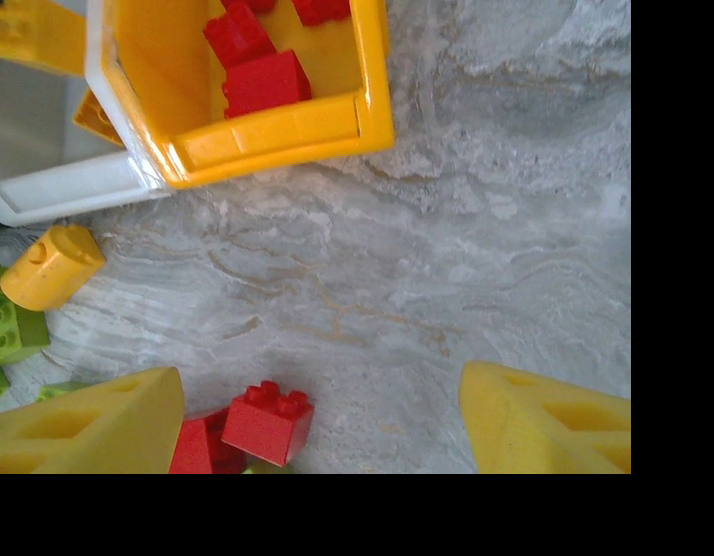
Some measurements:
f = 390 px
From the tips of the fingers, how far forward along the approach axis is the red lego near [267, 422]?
About 0.047 m
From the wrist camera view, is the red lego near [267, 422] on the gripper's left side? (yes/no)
Yes
